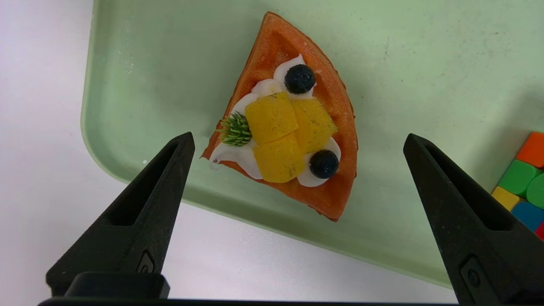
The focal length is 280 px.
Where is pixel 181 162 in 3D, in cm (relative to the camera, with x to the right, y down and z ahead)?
(-3.5, 0.3, 10.5)

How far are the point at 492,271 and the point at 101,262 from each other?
92 millimetres

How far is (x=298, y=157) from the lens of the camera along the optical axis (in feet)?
0.391

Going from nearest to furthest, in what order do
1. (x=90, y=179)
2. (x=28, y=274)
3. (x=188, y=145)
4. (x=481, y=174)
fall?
(x=188, y=145) → (x=481, y=174) → (x=90, y=179) → (x=28, y=274)

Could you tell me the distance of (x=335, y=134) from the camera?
0.430 feet

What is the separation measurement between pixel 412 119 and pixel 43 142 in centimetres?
24.1

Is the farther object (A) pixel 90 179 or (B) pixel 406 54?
(A) pixel 90 179

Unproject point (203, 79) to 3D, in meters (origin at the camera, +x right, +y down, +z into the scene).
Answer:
(-0.042, -0.045, 0.165)

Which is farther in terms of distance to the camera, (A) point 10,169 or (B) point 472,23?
(A) point 10,169

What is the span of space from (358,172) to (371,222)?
0.038m

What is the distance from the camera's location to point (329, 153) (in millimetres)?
123

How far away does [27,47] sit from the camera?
0.170 meters

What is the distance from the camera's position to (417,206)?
0.179 metres

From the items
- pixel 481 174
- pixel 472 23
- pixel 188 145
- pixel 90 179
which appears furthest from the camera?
pixel 90 179

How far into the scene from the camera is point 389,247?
18.9cm

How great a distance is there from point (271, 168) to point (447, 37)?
0.122 metres

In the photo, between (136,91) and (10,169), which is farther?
(10,169)

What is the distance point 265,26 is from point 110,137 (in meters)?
0.126

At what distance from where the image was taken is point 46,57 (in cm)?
17.0

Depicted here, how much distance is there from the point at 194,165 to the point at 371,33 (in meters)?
0.133

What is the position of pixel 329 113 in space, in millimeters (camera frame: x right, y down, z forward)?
(26, -20, 130)

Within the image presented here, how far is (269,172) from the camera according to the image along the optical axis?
12.6 cm

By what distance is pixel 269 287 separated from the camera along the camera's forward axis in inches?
8.15
